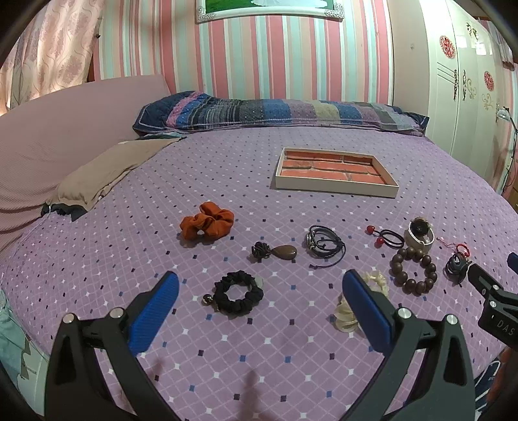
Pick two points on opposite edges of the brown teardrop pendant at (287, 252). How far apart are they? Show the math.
Actual span ≈ 4.0 cm
Edge pixels: (271, 252), (297, 252)
Span in pixels = 297 - 271 = 26 px
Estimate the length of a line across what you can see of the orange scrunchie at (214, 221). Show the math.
Actual span ≈ 9.2 cm
Edge pixels: (181, 221), (233, 220)
Span in pixels = √((233 - 181)² + (221 - 220)²) = 52 px
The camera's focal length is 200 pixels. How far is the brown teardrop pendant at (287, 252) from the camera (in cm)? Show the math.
Distance from the camera = focal length · actual span / span in pixels = 200 · 4.0 / 26 = 30.8 cm
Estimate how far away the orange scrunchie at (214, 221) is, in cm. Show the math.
Distance from the camera = focal length · actual span / span in pixels = 200 · 9.2 / 52 = 35.4 cm
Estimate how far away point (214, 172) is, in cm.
61.1
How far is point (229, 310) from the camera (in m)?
0.227
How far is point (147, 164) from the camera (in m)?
0.740
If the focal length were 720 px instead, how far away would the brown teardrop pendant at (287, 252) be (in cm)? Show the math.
Distance from the camera = focal length · actual span / span in pixels = 720 · 4.0 / 26 = 110.8 cm
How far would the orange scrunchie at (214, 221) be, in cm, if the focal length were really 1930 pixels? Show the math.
Distance from the camera = focal length · actual span / span in pixels = 1930 · 9.2 / 52 = 341.5 cm
